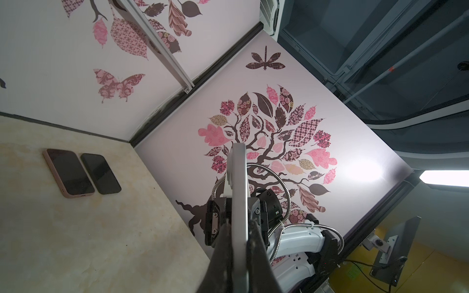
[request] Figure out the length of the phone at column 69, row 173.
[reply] 14.7 centimetres.
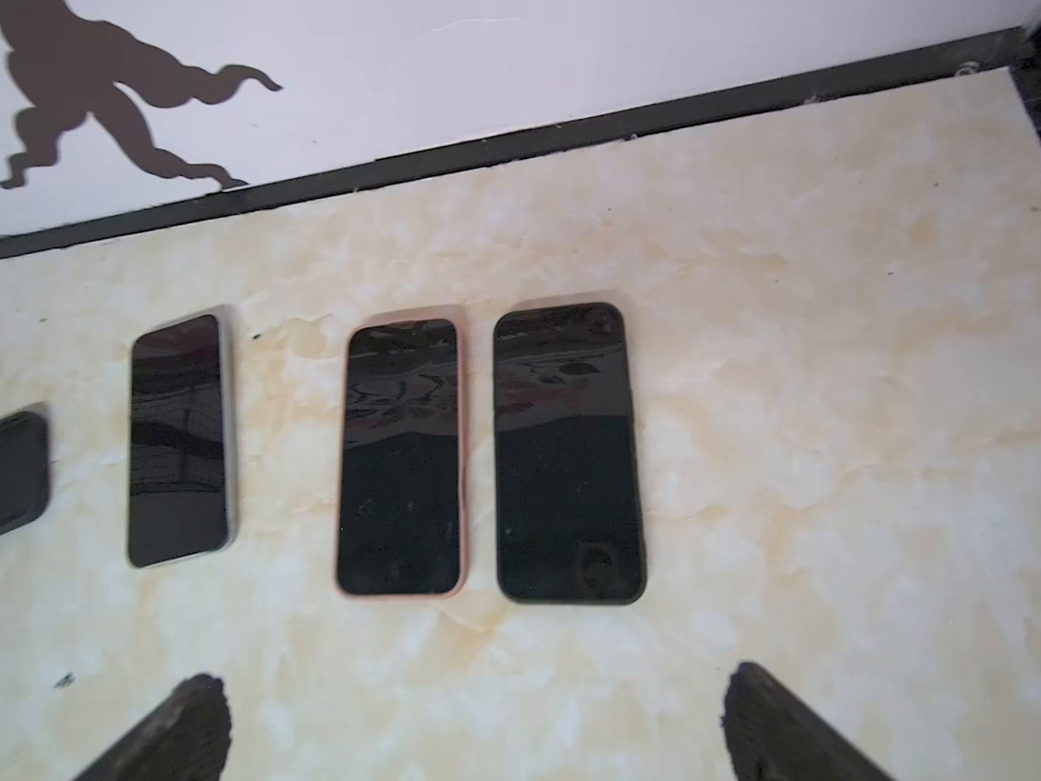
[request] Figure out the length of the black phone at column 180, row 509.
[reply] 14.6 centimetres.
